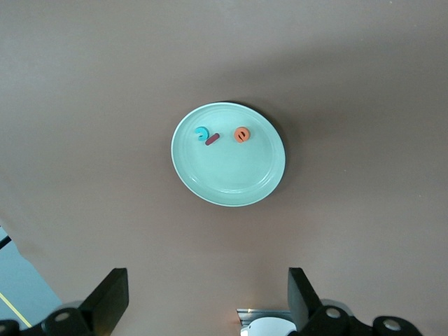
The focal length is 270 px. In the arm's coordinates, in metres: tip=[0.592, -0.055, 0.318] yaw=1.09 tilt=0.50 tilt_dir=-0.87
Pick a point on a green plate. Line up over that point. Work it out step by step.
Green plate: pixel (231, 179)
Where the gripper would land: (258, 106)
Error right in the picture ≈ -0.045 m
Error up in the picture ≈ -0.139 m
Picture right, in the arm's axes = (cos(yaw), sin(yaw)) = (cos(1.09), sin(1.09)) = (0.462, 0.887)
Picture up, in the arm's axes = (-sin(yaw), cos(yaw)) = (-0.887, 0.462)
Move = error right × picture right + error up × picture up = -0.045 × (0.462, 0.887) + (-0.139) × (-0.887, 0.462) = (0.103, -0.104) m
Goal = tip + move = (0.592, -0.055) + (0.103, -0.104) = (0.695, -0.159) m
Length of the move = √(0.103² + (-0.104)²) = 0.146 m
Already lined up (within 0.02 m)? 0.146 ≥ 0.02, so no
